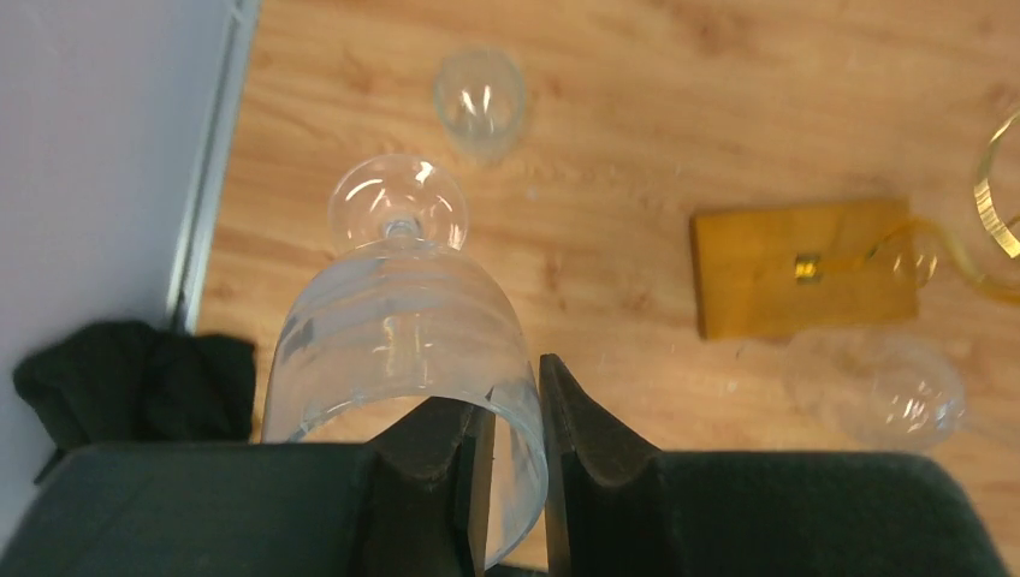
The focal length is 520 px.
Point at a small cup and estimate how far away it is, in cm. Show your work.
Location: (479, 83)
Edges: (479, 49), (479, 158)
Size in the image = 158 - 49 = 109 px
Physical size ~ 10.4 cm
Depth = focal length * physical size / size in the image = 520 * 10.4 / 109 = 49.6 cm
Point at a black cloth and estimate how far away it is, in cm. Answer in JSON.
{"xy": [129, 384], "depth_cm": 42.0}
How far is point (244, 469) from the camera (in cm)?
3.3
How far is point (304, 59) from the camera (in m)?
0.487
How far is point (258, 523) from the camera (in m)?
0.031
